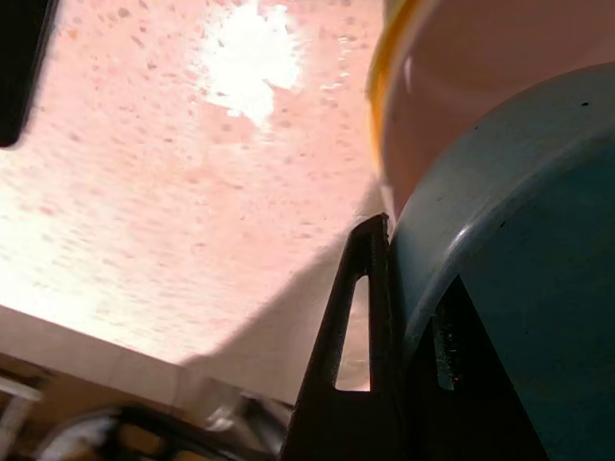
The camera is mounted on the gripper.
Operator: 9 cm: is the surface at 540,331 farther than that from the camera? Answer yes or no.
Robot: yes
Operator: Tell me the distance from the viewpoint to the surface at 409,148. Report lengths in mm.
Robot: 205 mm
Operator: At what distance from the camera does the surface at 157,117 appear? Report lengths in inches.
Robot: 8.3 in
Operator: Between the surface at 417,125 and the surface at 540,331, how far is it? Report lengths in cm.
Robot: 9.0 cm
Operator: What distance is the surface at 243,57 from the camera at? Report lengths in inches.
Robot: 7.7 in
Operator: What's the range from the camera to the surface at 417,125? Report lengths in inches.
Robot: 7.9 in
